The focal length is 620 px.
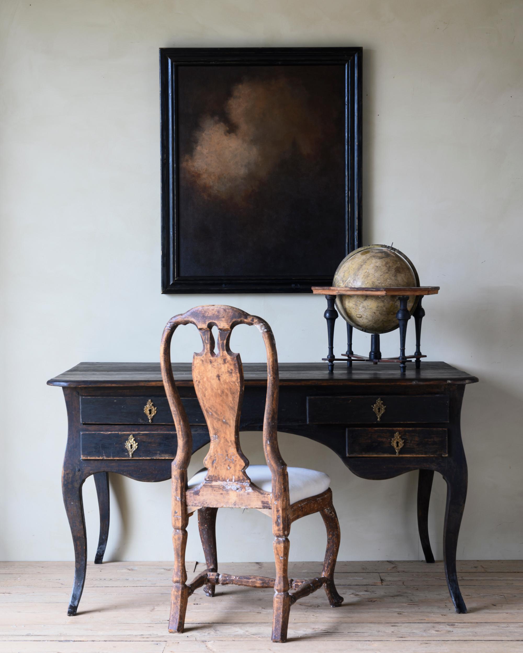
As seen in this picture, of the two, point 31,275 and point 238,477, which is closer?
point 238,477

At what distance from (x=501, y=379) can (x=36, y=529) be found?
2.58 m

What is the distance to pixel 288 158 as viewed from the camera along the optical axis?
318 cm

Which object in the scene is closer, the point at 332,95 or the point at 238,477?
the point at 238,477

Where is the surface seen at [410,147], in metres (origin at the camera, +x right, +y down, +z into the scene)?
(0.78, -0.93, 3.20)

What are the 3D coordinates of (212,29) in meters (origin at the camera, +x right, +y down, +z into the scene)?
(-0.25, -1.53, 3.16)

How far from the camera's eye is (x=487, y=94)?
125 inches

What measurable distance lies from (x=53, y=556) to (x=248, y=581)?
4.25ft

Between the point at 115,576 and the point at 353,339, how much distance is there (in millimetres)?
1683

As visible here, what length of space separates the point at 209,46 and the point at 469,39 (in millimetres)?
1336

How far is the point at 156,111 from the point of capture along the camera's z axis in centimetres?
320

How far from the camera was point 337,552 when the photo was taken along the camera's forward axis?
8.54 ft

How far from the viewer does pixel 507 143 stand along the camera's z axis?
3.19 metres

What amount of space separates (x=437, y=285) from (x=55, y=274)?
2004 mm

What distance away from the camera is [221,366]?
7.30 feet

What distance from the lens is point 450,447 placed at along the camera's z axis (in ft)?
8.66

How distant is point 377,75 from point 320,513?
2192 mm

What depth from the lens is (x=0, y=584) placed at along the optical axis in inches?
115

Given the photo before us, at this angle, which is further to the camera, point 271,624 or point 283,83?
point 283,83

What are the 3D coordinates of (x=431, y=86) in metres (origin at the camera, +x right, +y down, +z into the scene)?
(0.87, -1.24, 3.17)

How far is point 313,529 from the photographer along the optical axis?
127 inches
